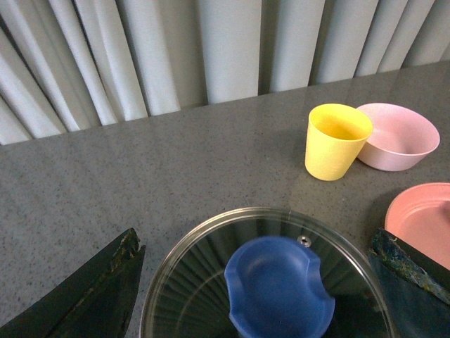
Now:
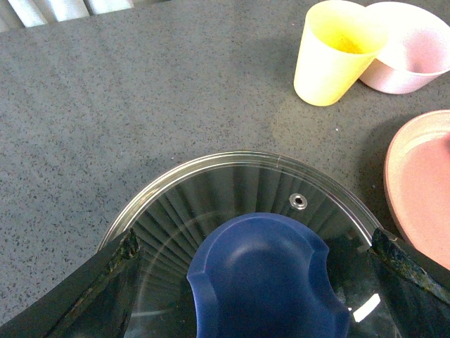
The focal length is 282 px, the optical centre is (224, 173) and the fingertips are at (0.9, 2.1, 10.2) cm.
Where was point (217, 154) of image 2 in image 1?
[241, 209]
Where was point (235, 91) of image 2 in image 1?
[257, 170]
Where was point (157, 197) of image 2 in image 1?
[192, 245]
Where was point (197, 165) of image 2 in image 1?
[225, 217]
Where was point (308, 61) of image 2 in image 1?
[313, 146]
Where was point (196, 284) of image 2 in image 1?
[230, 278]
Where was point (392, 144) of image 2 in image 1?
[390, 208]
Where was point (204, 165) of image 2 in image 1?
[231, 217]
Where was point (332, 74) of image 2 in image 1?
[332, 155]
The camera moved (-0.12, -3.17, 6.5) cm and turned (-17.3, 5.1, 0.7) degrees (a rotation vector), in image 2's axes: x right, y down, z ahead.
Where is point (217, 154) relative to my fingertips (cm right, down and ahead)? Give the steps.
In image 1: (241, 209)
Lens distortion: small
Corrected for the turn = (241, 209) rotated by (17.3, -5.1, -0.7) degrees = (216, 123)
Parallax in y = 123 − 154 = -31 px
Pixels from centre = 123 − 173 = -50 px
Depth = (focal length × move down − pixels from centre × move ahead) / parallax = (282 × (-3.17) − (-50) × 6.5) / (-31) = (-893.94 − (-325)) / (-31) = -568.94 / (-31) = 18.4 cm
Right of the camera = (x − centre x) × depth / focal length = (217 − 224) × 18.4 / 282 = -0.5 cm
Down from the camera = (y − centre y) × depth / focal length = (154 − 173) × 18.4 / 282 = -1.2 cm
From the fingertips = (right, down, depth) − fingertips = (-0.5, -1.2, 18.4) − (0.9, 2.1, 10.2) = (-1.4, -3.3, 8.2) cm
Between the fingers? no
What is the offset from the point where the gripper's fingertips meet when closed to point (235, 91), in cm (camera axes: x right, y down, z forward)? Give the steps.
In image 1: (257, 170)
Lens distortion: small
Corrected for the turn = (257, 170) rotated by (17.3, -5.1, -0.7) degrees = (232, 82)
Parallax in y = 82 − 91 = -9 px, too small to triangulate
Estimated depth ≈ 32.3 cm
Right of the camera = (x − centre x) × depth / focal length = (235 − 224) × 32.3 / 282 = 1.3 cm
Down from the camera = (y − centre y) × depth / focal length = (91 − 173) × 32.3 / 282 = -9.4 cm
From the fingertips = (right, down, depth) − fingertips = (1.3, -9.4, 32.3) − (0.9, 2.1, 10.2) = (0.4, -11.5, 22.1) cm
Between the fingers? no
